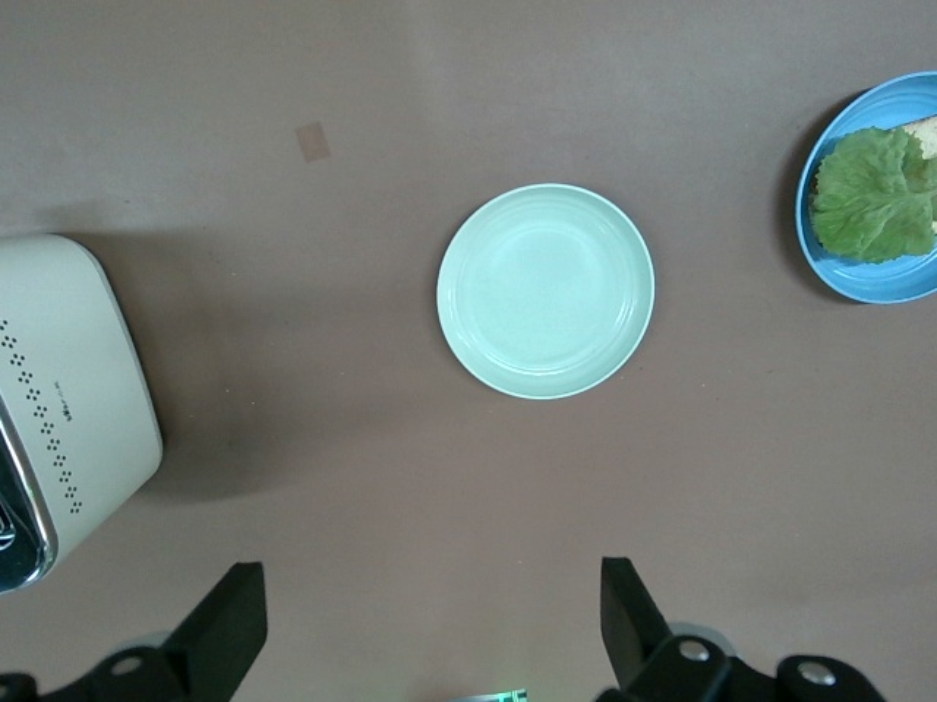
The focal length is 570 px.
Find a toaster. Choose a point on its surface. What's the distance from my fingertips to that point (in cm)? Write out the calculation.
Where the fingertips would meet: pixel (437, 571), depth ~ 16.4 cm
Toaster: pixel (82, 445), depth ~ 43.9 cm
Ahead = object depth - fingertip depth = 43.9 - 16.4 = 27.5 cm
Right of the fingertips ~ -29.5 cm
Down from the fingertips ~ 0.7 cm
Total distance = sqrt(ahead**2 + right**2 + down**2) = sqrt(27.5**2 + (-29.5)**2 + 0.7**2) = 40.3 cm
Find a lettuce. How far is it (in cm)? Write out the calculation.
Pixel: (873, 205)
Edges: (874, 127), (874, 261)
Apparent span = 261 - 127 = 134 px
Real span ~ 11.3 cm
Distance = focal length * real span / apparent span = 570 * 11.3 / 134 = 48.1 cm
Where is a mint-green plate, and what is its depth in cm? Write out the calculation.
Pixel: (545, 291)
Edges: (438, 291), (653, 291)
Apparent span = 653 - 438 = 215 px
Real span ~ 19.9 cm
Distance = focal length * real span / apparent span = 570 * 19.9 / 215 = 52.8 cm
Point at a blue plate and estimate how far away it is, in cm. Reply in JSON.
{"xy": [902, 101], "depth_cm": 49.1}
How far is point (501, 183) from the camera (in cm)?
51.0
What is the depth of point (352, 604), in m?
0.64
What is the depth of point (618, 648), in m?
0.13
